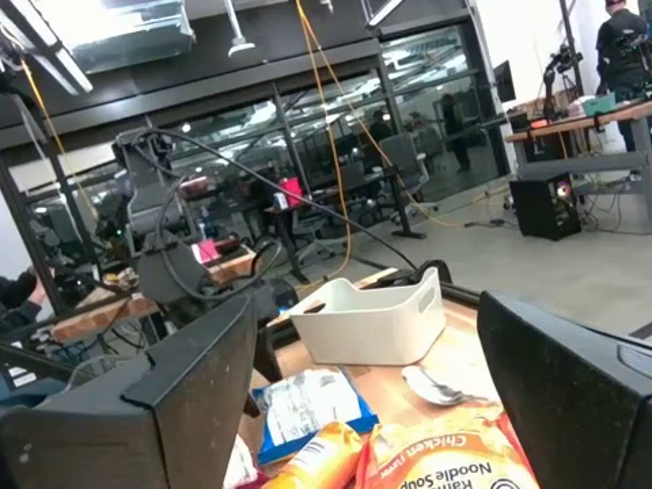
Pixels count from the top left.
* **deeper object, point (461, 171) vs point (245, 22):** point (461, 171)
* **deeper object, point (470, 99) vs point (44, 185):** point (470, 99)
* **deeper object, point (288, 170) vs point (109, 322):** point (288, 170)
